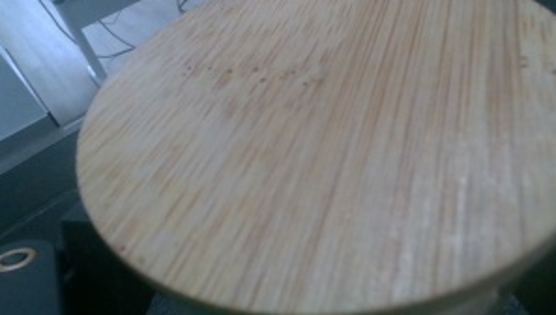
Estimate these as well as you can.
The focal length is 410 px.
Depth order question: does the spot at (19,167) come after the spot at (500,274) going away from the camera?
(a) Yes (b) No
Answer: a
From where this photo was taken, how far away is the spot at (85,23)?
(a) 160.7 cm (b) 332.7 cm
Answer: a
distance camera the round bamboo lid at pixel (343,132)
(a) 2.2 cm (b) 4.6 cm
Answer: b
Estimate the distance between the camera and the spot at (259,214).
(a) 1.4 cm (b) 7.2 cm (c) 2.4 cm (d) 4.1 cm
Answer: d
